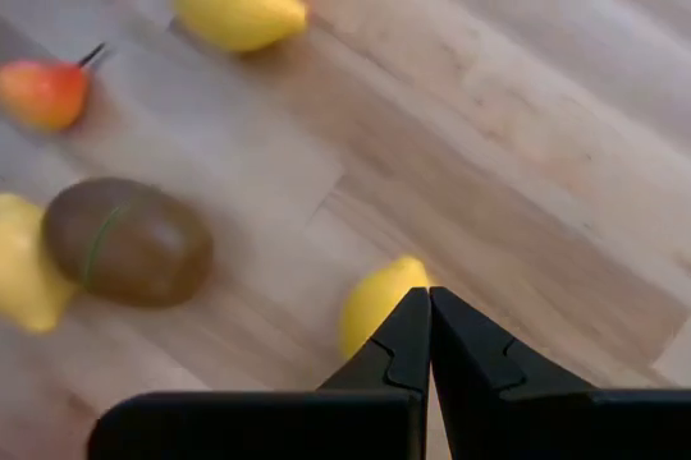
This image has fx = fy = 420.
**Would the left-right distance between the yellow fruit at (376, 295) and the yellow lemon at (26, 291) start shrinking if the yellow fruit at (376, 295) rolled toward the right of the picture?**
No.

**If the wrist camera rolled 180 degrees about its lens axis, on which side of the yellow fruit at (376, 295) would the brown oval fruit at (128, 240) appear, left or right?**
Right.

